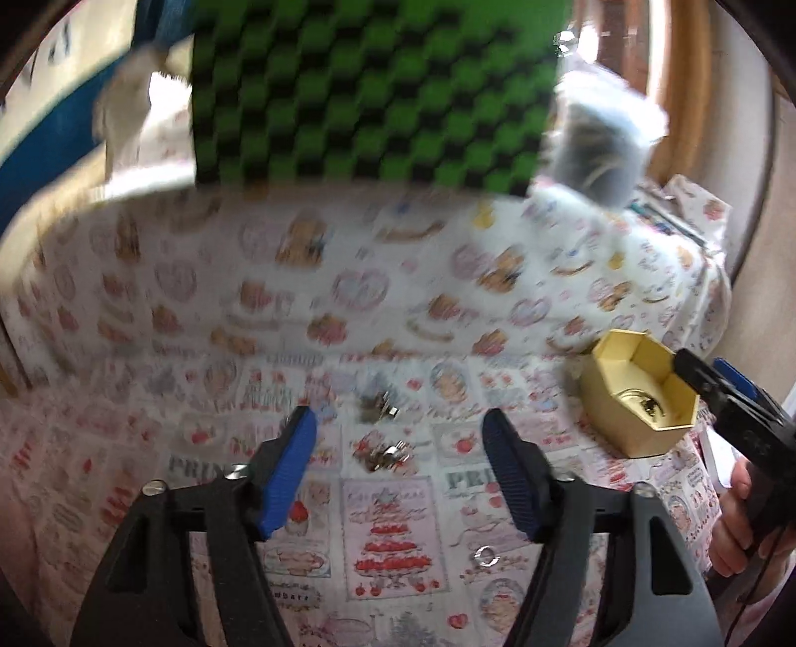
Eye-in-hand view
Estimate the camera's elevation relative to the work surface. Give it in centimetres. approximately 17.2 centimeters
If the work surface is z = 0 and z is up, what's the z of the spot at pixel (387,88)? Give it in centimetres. approximately 18.2 centimeters
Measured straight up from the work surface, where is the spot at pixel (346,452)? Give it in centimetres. approximately 0.0 centimeters
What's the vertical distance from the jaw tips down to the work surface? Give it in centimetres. approximately 6.0 centimeters
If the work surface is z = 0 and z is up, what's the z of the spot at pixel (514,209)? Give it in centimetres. approximately 12.7 centimeters
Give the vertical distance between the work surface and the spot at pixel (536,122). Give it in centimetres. approximately 18.2 centimeters
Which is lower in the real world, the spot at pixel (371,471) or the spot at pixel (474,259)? the spot at pixel (371,471)
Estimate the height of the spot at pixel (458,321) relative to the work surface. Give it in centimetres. approximately 3.5 centimeters
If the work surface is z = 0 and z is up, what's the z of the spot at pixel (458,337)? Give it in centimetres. approximately 2.0 centimeters
